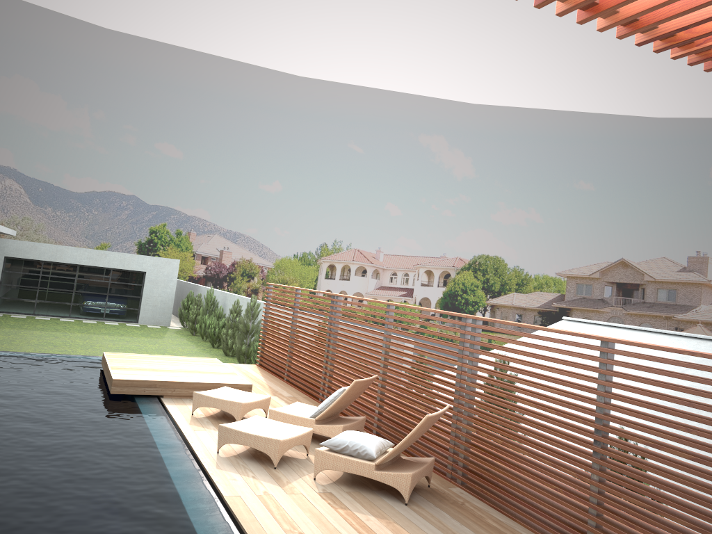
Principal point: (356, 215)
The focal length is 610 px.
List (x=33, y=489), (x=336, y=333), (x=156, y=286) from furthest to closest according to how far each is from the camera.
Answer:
(x=156, y=286) > (x=336, y=333) > (x=33, y=489)

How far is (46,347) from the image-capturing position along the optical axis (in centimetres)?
1604

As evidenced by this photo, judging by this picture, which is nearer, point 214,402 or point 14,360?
point 214,402

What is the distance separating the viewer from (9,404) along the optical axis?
7.47 metres

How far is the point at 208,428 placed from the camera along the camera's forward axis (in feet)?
24.3

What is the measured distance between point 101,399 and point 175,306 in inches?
925

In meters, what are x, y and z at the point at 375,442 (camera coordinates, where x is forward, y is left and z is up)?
(6.04, -0.19, -2.23)

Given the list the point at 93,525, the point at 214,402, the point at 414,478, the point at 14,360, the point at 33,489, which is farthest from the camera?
the point at 14,360

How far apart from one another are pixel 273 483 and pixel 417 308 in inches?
107

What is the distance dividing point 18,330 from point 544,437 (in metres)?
18.0

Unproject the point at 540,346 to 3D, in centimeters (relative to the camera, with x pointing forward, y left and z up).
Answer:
(552, -166, -118)

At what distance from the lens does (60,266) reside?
24.0 m

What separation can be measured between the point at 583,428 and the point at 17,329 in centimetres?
1857

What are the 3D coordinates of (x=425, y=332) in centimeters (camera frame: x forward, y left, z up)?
(727, -82, -138)

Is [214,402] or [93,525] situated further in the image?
[214,402]

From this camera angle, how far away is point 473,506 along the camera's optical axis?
575 cm

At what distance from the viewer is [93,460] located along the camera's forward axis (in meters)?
5.80

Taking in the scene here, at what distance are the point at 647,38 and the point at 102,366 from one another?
10.1 m

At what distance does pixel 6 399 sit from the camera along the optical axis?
7716 millimetres

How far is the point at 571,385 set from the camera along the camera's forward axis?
16.8 ft

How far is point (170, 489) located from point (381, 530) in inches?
72.7

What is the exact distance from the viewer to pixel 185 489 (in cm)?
535

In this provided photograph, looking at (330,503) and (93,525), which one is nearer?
(93,525)
